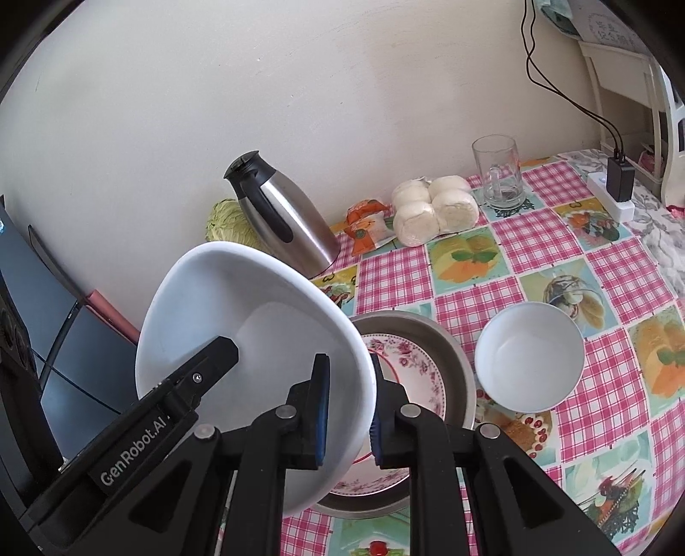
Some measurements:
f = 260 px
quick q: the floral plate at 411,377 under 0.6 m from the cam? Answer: Yes.
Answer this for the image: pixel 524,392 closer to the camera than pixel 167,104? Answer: Yes.
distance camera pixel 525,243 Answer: About 0.317 m.
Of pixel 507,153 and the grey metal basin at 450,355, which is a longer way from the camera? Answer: Pixel 507,153.
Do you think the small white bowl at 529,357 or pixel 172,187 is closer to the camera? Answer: The small white bowl at 529,357.
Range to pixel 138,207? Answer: About 0.653 m.
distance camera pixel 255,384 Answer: About 0.147 m.
